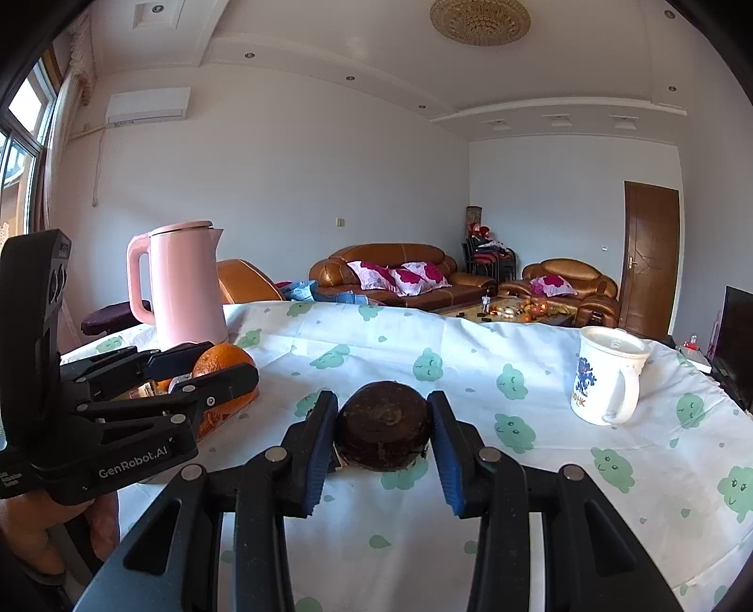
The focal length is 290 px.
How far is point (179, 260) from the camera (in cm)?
37.2
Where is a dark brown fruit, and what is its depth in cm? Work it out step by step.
Location: (382, 428)
Endpoints: (338, 414), (429, 437)
Apparent size = √((429 - 338)² + (437 - 414)²) = 94 px
True size ≈ 3.5 cm
Depth = focal length × true size / apparent size = 290 × 3.5 / 94 = 10.8 cm
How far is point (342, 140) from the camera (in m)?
2.730
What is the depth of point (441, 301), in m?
2.764
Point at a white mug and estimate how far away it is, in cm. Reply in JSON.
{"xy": [612, 358], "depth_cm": 22.7}
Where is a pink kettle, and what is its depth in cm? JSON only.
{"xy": [187, 300], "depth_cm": 39.5}
